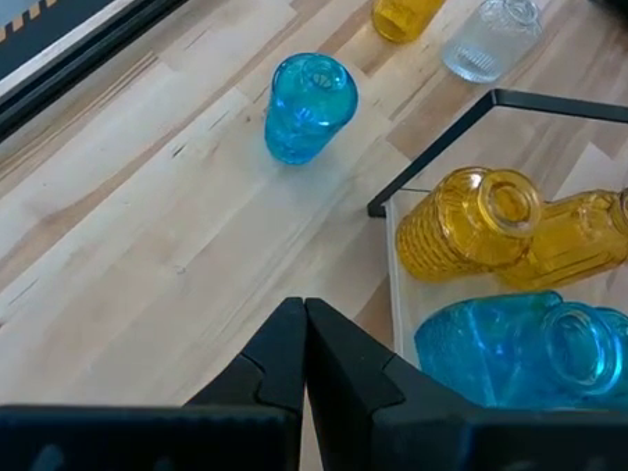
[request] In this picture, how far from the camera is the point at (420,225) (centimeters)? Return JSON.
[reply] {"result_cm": 32.8}
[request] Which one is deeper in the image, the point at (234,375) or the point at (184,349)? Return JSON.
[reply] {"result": "point at (184,349)"}
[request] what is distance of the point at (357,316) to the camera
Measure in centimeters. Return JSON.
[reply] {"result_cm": 39.2}
